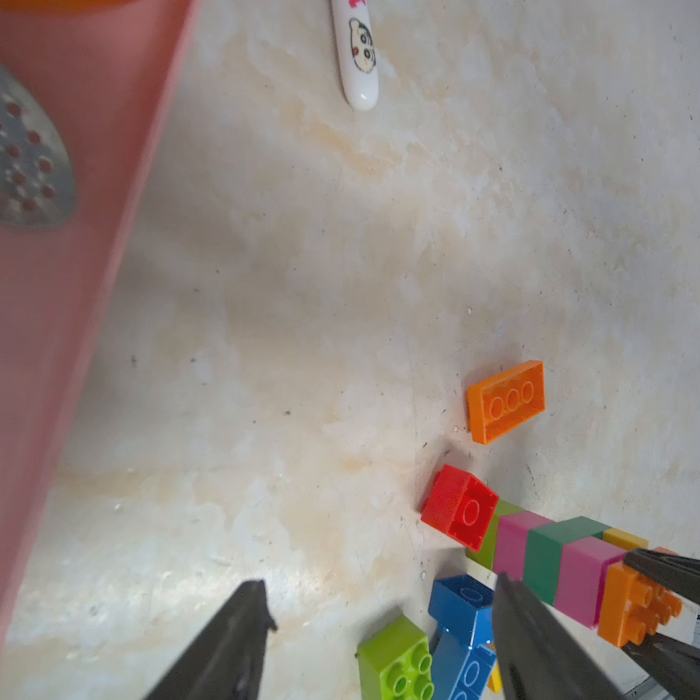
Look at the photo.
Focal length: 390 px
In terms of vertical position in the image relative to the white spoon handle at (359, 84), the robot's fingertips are further down.
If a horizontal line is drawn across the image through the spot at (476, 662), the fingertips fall above it.
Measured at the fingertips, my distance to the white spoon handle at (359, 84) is 17.1 cm.
